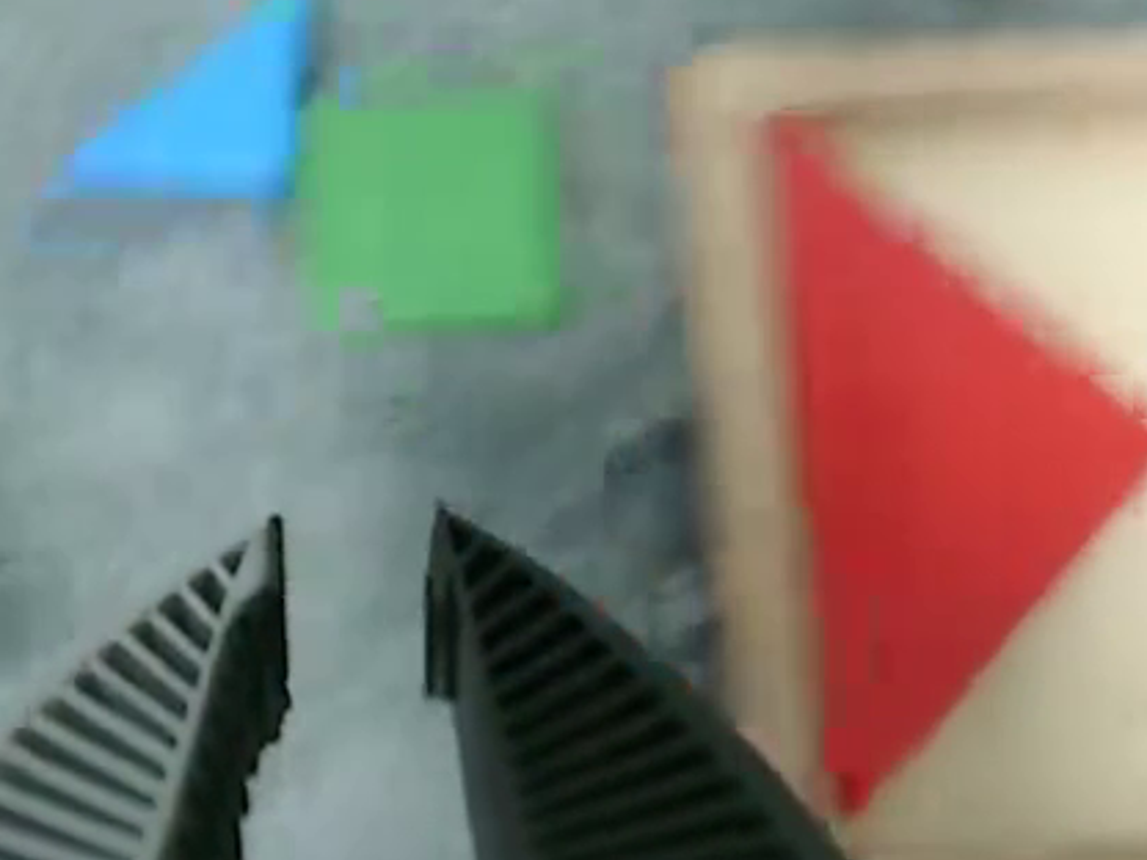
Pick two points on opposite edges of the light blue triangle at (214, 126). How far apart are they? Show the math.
Real size ≈ 2.0 cm
Edges: (173, 73), (272, 200)
Apparent size = √((272 - 173)² + (200 - 73)²) = 161 px
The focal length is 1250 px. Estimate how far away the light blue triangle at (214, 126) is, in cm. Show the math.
Depth = focal length · real size / apparent size = 1250 · 2.0 / 161 = 15.5 cm
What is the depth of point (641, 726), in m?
0.09
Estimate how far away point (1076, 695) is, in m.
0.15
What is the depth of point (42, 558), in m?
0.15
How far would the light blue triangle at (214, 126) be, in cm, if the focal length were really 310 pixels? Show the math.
Depth = focal length · real size / apparent size = 310 · 2.0 / 161 = 3.9 cm
